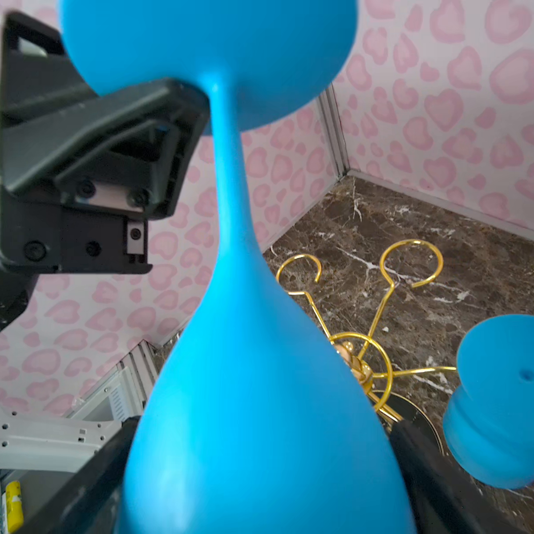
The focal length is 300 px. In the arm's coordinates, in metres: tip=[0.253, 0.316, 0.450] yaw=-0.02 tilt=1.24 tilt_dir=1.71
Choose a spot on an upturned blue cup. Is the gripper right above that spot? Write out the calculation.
Upturned blue cup: pixel (532, 397)
Spot straight below the gripper: (398, 531)
Gap right in the image: about 0.117 m
Gap up in the image: about 0.040 m
Image right, in the arm's axes = (cos(yaw), sin(yaw)) = (cos(-0.02), sin(-0.02)) = (1.000, -0.020)
Image up, in the arm's axes = (-sin(yaw), cos(yaw)) = (0.020, 1.000)
Move = gap right * image right + gap up * image up = 0.117 * (1.000, -0.020) + 0.040 * (0.020, 1.000) = (0.118, 0.038) m
New position = tip + move = (0.253, 0.316) + (0.118, 0.038) = (0.371, 0.354) m
Distance to move = sqrt(0.118^2 + 0.038^2) = 0.124 m
Lined up (within 0.02 m)? 0.124 >= 0.02, so no
